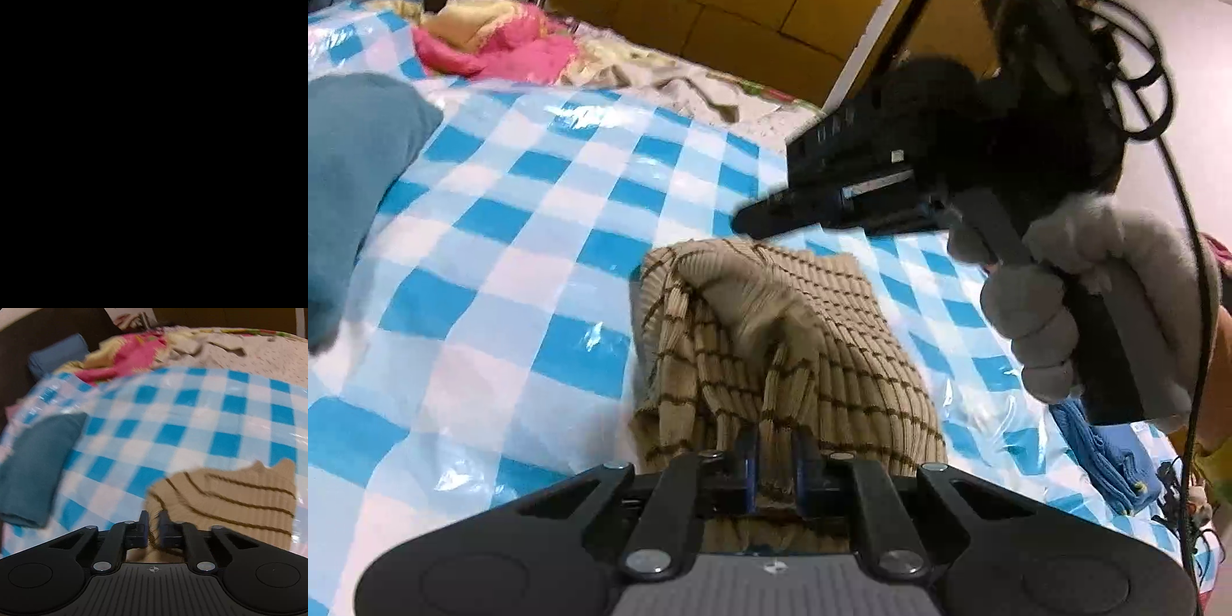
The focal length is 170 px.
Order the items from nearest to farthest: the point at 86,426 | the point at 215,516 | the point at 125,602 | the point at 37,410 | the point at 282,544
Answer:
the point at 125,602 < the point at 282,544 < the point at 215,516 < the point at 86,426 < the point at 37,410

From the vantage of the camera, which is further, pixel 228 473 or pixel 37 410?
pixel 37 410

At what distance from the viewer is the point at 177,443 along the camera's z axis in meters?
0.33

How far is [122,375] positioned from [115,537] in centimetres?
67.0

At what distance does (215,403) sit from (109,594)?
387mm

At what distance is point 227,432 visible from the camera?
12.29 inches

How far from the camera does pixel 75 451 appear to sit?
41.7cm

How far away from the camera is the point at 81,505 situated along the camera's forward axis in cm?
30.6

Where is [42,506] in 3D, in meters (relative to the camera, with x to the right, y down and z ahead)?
(-0.225, 0.086, 0.300)

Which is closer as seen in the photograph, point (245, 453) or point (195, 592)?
point (195, 592)

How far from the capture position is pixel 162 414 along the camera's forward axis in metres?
0.39

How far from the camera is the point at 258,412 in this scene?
0.31 meters

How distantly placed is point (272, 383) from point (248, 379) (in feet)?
0.22

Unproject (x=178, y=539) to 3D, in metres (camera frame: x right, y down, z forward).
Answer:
(0.013, 0.040, 0.084)

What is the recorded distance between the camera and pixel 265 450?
0.867 feet

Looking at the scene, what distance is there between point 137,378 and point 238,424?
0.32 metres

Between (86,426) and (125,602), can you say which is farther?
(86,426)

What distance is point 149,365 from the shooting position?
0.63 m

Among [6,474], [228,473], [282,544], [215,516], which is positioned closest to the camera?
[282,544]

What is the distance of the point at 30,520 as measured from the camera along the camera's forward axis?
29.9 centimetres

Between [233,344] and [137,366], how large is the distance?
0.39m

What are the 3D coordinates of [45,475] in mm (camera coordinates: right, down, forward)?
(-232, 26, 327)

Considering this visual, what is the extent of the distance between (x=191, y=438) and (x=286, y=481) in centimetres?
18.7
